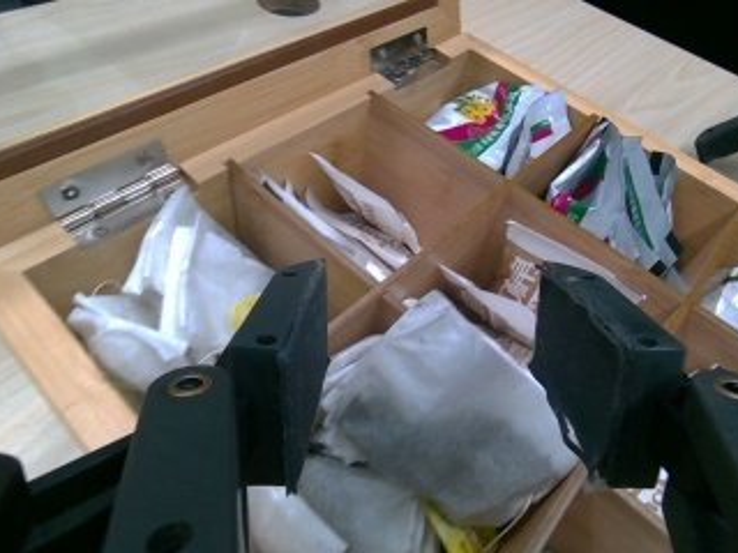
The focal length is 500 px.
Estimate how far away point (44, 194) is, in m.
0.142
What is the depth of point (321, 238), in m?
0.154
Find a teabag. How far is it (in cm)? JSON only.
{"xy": [441, 408], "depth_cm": 11.2}
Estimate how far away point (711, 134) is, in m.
0.322
